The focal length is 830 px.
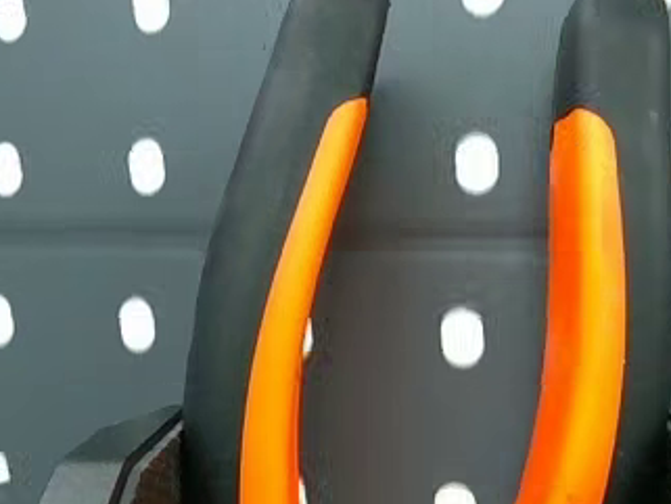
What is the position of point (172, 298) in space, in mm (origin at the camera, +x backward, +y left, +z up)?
(-117, 23, -7)

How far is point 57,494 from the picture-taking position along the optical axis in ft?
0.23

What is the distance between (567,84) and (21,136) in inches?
3.12

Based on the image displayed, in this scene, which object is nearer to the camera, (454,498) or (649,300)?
(649,300)

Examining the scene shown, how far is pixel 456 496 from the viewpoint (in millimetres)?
106

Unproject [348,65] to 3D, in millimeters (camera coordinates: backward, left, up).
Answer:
(-94, -1, 20)

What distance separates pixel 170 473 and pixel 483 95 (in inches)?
2.52

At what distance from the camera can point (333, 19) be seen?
0.10 meters

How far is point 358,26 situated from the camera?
9.5cm

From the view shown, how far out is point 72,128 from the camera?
0.12 m

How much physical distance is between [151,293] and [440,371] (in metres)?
0.04

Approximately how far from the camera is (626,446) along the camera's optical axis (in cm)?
8.3

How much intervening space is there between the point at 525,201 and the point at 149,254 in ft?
0.17

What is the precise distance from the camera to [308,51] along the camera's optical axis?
94mm

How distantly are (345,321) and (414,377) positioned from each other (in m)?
0.01

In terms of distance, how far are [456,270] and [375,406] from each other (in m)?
0.02

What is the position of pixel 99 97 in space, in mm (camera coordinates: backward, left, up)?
(-123, 35, 22)

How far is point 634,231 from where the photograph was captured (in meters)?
0.09

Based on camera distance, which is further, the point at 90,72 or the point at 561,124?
the point at 90,72

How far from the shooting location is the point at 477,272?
0.11m
